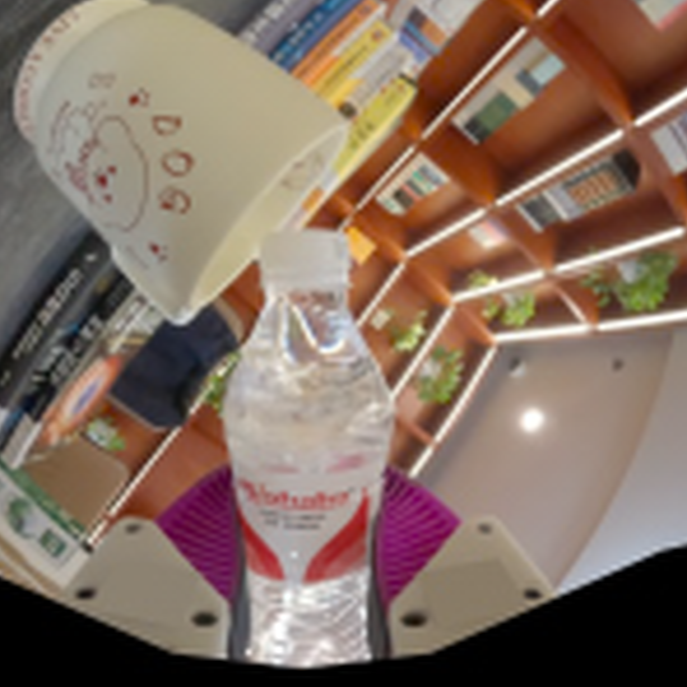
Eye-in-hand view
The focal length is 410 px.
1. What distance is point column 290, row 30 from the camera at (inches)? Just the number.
7.9
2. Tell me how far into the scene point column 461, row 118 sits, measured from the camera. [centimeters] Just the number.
142.1
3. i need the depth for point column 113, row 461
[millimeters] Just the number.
844
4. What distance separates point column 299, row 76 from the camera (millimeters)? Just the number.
227
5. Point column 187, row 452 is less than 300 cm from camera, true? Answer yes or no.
Yes.
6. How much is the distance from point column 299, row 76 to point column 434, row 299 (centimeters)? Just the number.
242.4
